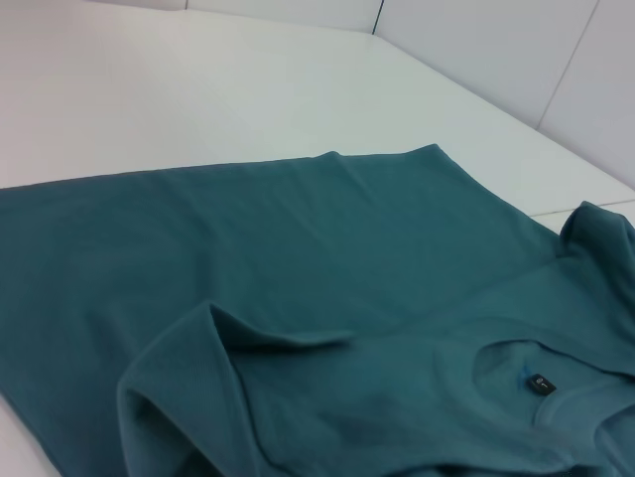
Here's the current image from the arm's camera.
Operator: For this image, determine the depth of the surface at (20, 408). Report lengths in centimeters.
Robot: 27.8 centimeters
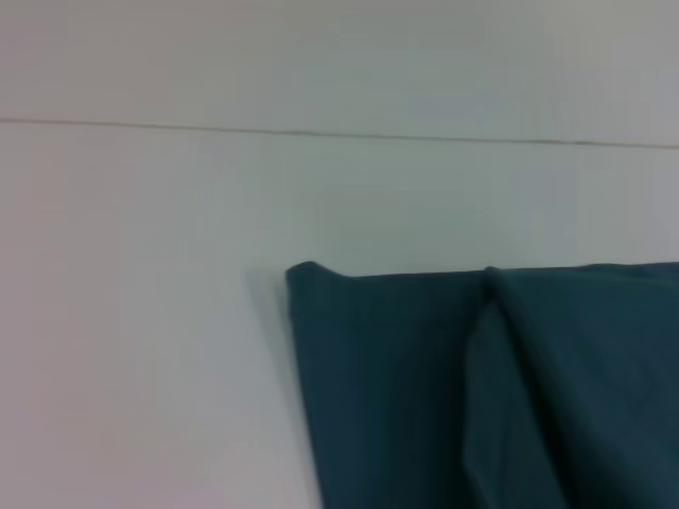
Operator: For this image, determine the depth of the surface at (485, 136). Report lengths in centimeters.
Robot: 36.5 centimeters
